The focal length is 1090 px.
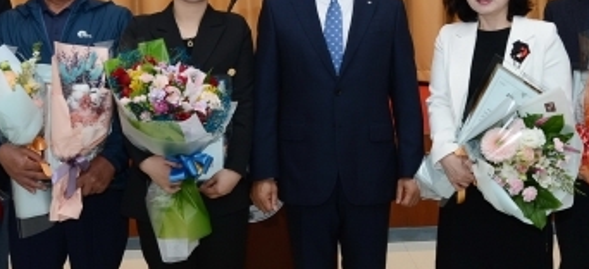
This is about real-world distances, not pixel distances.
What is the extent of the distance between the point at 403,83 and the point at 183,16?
24.7 inches

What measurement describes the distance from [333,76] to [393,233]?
126 inches

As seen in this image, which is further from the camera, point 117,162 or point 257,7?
point 257,7

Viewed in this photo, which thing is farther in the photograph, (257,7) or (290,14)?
(257,7)

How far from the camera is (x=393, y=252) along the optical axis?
5738 mm

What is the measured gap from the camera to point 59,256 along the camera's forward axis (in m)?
3.12

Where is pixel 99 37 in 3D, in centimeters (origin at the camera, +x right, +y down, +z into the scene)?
(-53, -26, 303)

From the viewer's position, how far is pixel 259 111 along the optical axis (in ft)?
9.76

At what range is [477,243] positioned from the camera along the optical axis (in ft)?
9.75

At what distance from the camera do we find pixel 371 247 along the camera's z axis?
3.03m

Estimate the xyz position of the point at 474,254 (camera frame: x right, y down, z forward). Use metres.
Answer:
(0.49, 0.33, 2.98)

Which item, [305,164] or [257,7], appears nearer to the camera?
[305,164]

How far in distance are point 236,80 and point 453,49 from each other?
0.60 m

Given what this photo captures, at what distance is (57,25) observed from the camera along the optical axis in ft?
10.1

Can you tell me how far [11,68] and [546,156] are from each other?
53.8 inches

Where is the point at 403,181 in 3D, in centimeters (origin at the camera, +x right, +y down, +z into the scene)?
(30, 13, 301)

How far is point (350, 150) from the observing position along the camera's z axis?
2.95 m

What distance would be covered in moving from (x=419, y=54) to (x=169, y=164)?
17.0 ft

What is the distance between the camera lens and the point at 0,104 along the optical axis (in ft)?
9.05

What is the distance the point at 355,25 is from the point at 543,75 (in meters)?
0.52

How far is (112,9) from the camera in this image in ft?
10.2
